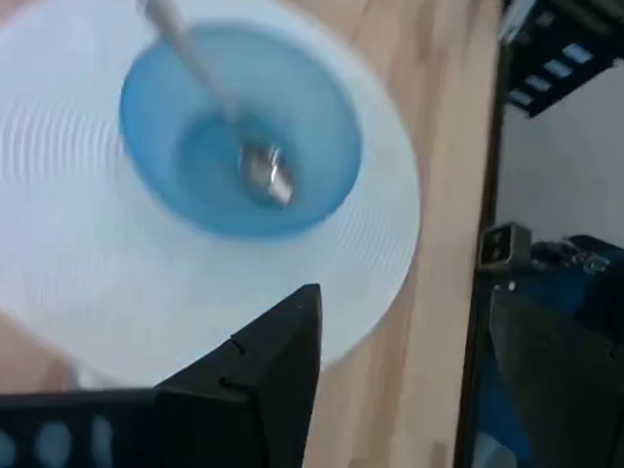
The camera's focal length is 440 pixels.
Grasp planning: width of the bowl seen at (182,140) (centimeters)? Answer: 17.0 cm
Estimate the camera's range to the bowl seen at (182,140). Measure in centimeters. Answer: 36.0 cm
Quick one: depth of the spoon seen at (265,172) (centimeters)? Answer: 38.2 cm
